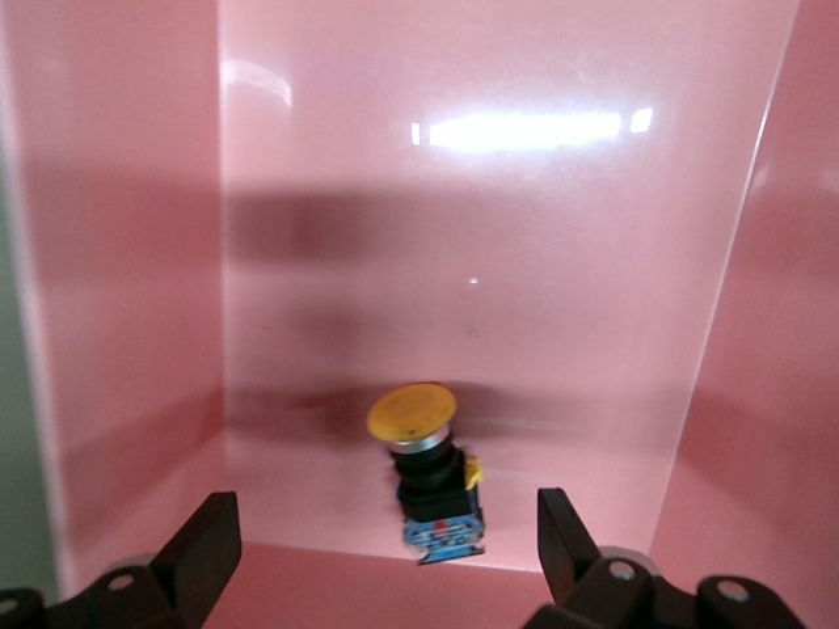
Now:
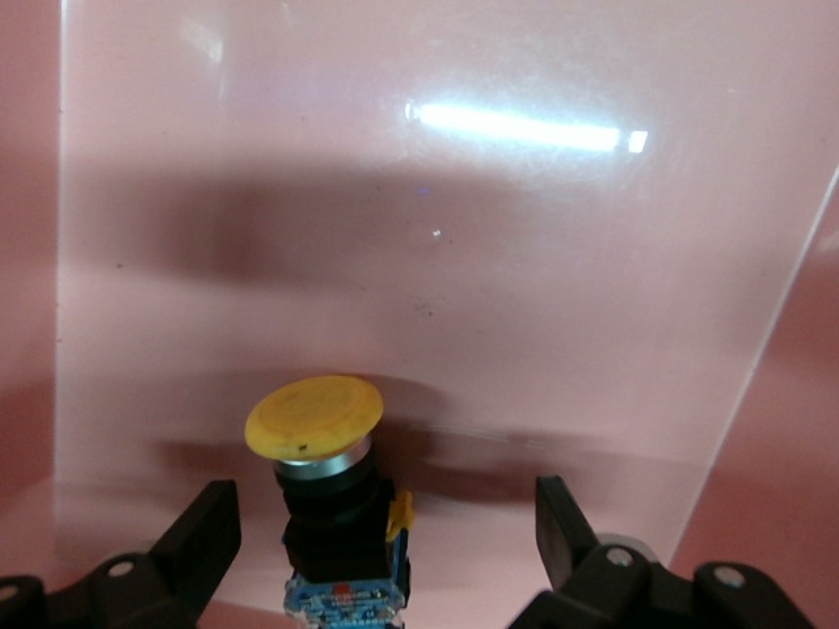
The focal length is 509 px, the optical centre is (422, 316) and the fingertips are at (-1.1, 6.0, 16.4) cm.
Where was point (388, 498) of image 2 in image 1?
[465, 462]
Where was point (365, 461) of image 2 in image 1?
[447, 439]
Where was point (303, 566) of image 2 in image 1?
[412, 512]
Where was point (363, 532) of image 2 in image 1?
[450, 485]
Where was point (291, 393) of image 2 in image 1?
[395, 398]
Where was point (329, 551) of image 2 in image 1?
[432, 498]
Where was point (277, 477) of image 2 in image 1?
[390, 453]
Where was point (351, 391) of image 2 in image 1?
[434, 393]
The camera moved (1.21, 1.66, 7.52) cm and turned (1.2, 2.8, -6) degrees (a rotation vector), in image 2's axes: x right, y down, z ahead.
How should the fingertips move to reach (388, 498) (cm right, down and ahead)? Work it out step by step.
Same point in image 1: (465, 462)
Lens distortion: small
Without the rotation = (465, 462) rotated by (-1.2, -2.8, 6) degrees = (424, 476)
Parallax in x = 424 - 388 = 36 px
Pixels from centre = 424 - 422 = 2 px
Depth = (focal length · move right - pixels from centre · move ahead) / parallax = (509 · 1.21 - 2 · 7.52) / 36 = (615.89 - 15.04) / 36 = 600.85 / 36 = 16.7 cm
Right of the camera = (x - centre x) · depth / focal length = (388 - 422) · 16.7 / 509 = -1.1 cm
Down from the camera = (y - centre y) · depth / focal length = (498 - 316) · 16.7 / 509 = 6.0 cm
From the fingertips = (right, down, depth) - fingertips = (-1.1, 6.0, 16.7) - (-1.1, 6.0, 16.4) = (0.0, 0.0, 0.3) cm
Between the fingers? yes
